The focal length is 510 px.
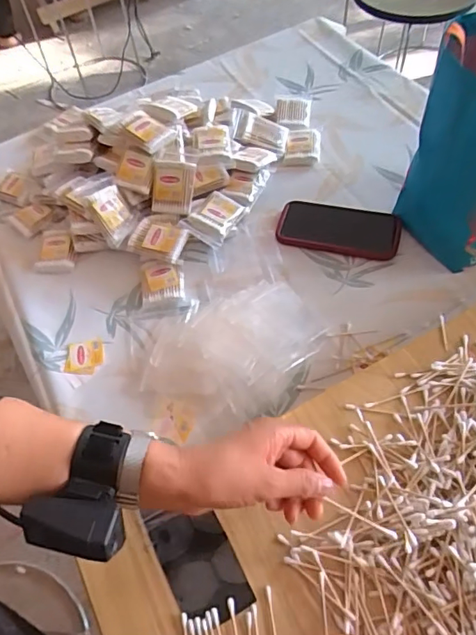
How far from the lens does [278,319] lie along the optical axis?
641 millimetres

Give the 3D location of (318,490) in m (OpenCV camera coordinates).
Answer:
(0.064, 0.138, 0.405)

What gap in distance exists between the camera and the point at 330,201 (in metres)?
0.776

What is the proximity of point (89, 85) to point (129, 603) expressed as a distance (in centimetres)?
190.9

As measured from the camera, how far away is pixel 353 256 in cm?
71.5

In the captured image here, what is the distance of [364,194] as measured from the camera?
78.0 cm

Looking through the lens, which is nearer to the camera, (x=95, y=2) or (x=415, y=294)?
(x=415, y=294)

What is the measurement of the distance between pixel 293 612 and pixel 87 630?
633 millimetres

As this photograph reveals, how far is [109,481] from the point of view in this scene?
0.369 metres

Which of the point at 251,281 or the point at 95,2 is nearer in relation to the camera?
the point at 251,281

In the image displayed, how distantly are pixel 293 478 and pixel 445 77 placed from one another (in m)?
0.496

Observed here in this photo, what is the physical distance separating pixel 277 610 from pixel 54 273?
532mm

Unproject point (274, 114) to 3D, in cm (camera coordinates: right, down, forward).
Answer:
(6.3, -35.6, 88.4)

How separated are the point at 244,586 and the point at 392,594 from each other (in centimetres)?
12.4

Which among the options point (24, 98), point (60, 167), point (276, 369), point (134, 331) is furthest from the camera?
point (24, 98)

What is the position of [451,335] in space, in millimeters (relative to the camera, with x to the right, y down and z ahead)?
(238, 20, 564)

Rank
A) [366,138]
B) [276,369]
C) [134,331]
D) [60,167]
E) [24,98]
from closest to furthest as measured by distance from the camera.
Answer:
1. [276,369]
2. [134,331]
3. [60,167]
4. [366,138]
5. [24,98]

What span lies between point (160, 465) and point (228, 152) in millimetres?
530

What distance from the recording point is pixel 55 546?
0.346 meters

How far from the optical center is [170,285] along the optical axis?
69.3 cm

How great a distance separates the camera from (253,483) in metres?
0.378

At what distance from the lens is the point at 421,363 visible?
1.788 feet

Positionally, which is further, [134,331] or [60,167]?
[60,167]
